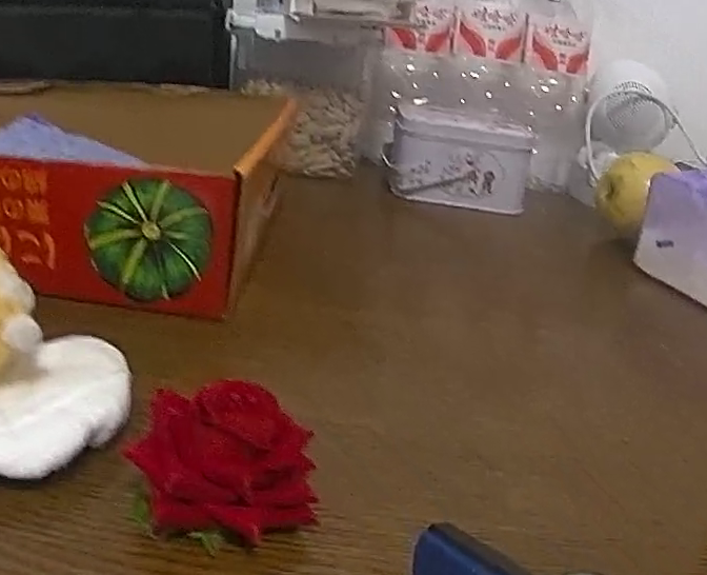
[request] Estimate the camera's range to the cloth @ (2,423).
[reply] about 23.1 centimeters
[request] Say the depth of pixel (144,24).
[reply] about 56.4 centimeters
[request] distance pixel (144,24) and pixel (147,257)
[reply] about 29.8 centimeters
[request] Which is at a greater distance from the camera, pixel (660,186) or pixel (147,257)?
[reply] pixel (660,186)
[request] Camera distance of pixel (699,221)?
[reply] about 47.2 centimeters
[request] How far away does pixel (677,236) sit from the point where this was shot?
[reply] about 48.7 centimeters
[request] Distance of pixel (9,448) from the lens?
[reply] about 22.1 centimeters
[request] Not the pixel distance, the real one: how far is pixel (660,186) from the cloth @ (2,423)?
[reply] about 42.8 centimeters
